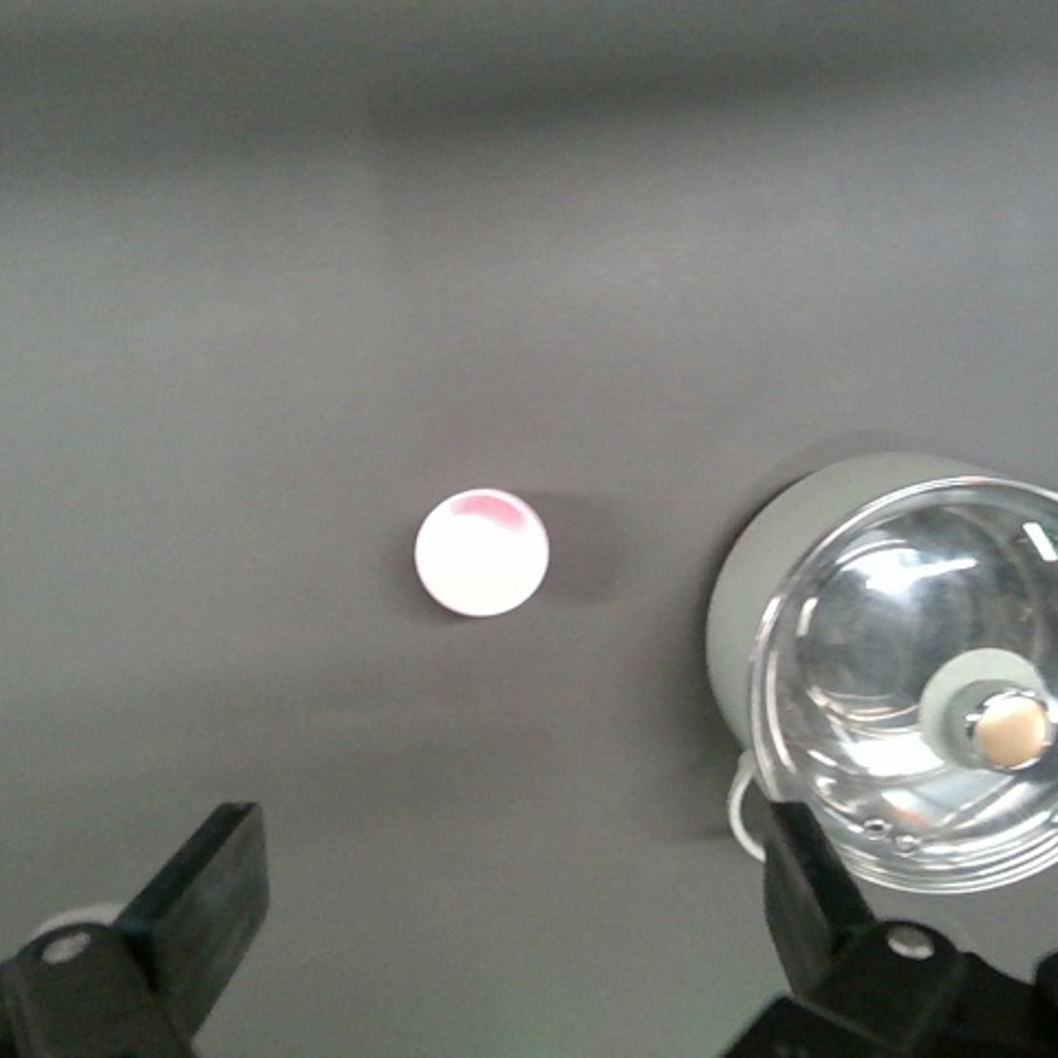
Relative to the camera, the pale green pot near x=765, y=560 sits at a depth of 51.2 centimetres.
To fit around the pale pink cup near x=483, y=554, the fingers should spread 8.0 centimetres.
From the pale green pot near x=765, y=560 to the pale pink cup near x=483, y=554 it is 16.9 centimetres.
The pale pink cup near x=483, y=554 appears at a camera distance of 50.3 centimetres.
